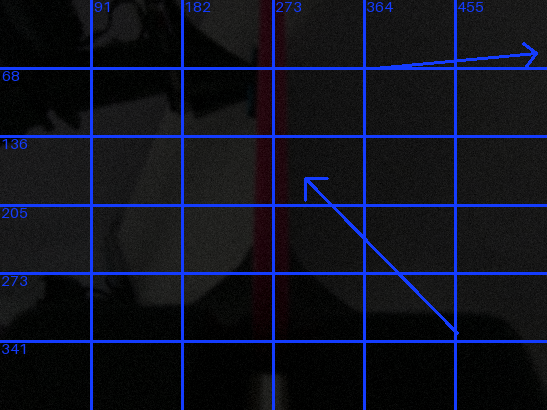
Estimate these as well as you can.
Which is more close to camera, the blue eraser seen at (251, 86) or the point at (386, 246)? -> the point at (386, 246)
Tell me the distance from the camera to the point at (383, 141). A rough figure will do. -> 27cm
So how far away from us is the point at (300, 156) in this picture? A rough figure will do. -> 34cm
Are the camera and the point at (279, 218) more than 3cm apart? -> yes
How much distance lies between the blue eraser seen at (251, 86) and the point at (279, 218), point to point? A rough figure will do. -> 32cm
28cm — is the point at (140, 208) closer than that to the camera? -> no
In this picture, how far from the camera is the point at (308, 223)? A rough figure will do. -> 31cm
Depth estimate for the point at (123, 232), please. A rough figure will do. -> 73cm
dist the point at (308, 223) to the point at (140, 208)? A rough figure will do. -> 48cm
